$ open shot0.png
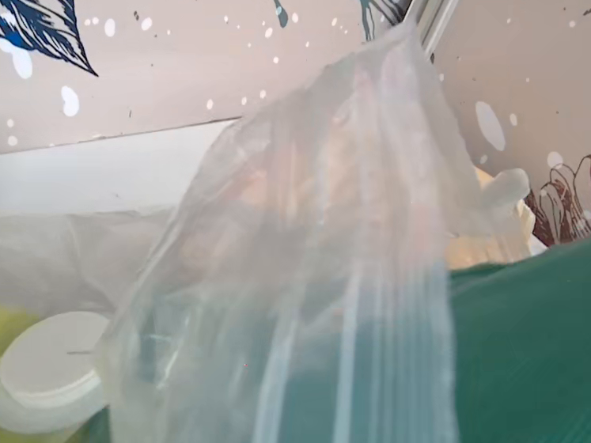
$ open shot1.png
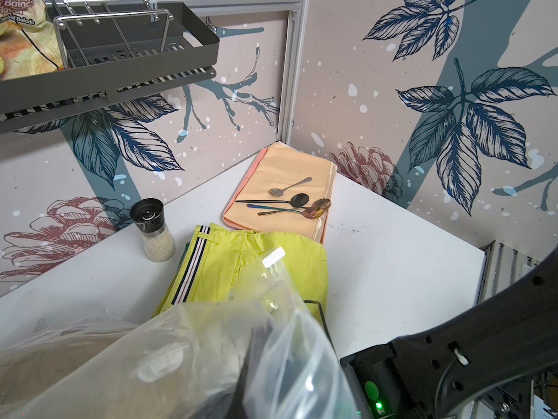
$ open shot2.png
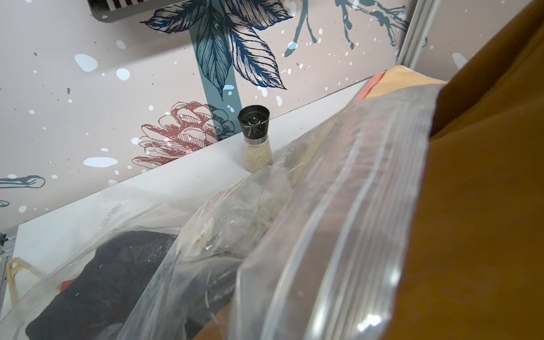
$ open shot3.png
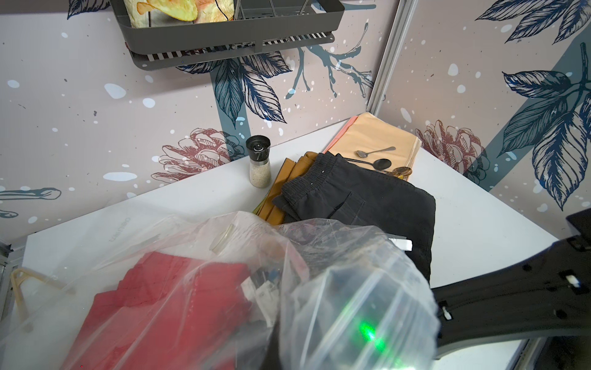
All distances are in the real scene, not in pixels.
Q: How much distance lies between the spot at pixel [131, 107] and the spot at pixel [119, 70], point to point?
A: 7.4 cm
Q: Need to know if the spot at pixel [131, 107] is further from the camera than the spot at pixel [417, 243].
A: Yes
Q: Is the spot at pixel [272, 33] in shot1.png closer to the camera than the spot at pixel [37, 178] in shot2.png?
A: No
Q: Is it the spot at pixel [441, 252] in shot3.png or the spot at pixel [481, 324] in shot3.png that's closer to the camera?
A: The spot at pixel [481, 324] in shot3.png
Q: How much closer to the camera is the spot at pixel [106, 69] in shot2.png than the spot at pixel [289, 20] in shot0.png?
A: 20.9 cm
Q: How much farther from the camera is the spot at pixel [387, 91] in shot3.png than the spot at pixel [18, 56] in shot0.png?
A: 41.2 cm
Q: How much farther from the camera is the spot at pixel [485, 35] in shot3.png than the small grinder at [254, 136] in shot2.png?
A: 9.6 cm
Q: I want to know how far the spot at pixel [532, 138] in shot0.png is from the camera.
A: 68.1 cm
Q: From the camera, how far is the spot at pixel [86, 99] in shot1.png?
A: 30.9 cm
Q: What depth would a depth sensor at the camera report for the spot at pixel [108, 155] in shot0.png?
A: 49.7 cm
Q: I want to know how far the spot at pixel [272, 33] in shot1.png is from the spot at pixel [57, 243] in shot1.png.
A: 78.2 cm
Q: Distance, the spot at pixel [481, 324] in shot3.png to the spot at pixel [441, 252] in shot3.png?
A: 37.6 cm
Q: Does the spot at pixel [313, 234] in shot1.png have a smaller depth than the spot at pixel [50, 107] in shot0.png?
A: No
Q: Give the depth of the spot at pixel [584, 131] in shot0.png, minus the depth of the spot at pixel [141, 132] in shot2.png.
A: 10.3 cm
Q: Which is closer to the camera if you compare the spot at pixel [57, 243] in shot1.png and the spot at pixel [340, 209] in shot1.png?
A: The spot at pixel [57, 243] in shot1.png
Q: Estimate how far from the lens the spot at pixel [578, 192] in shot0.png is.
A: 65.4 cm
